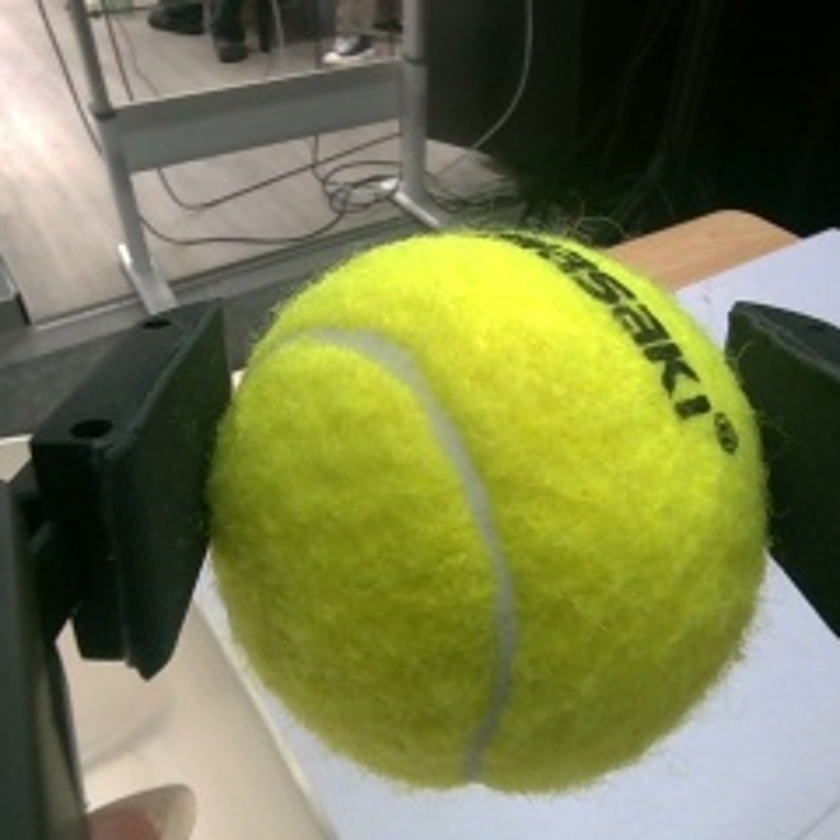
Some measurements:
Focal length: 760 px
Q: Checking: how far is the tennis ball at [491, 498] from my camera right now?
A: 0.079 meters.
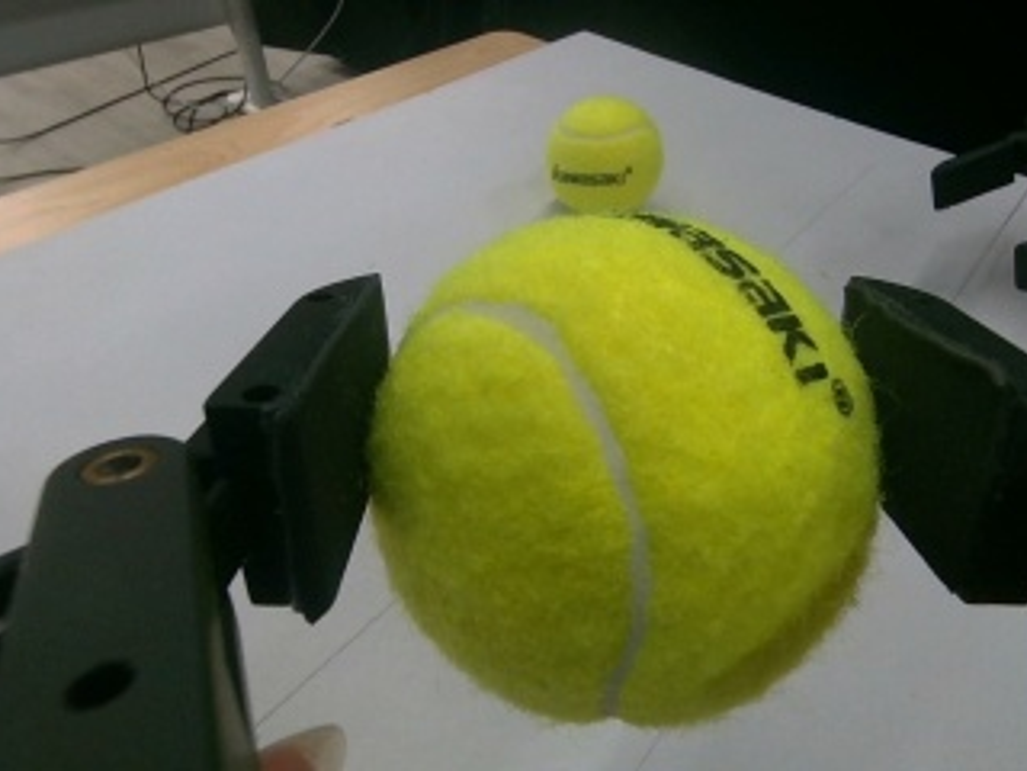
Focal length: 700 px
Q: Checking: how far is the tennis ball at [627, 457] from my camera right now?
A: 0.079 meters.
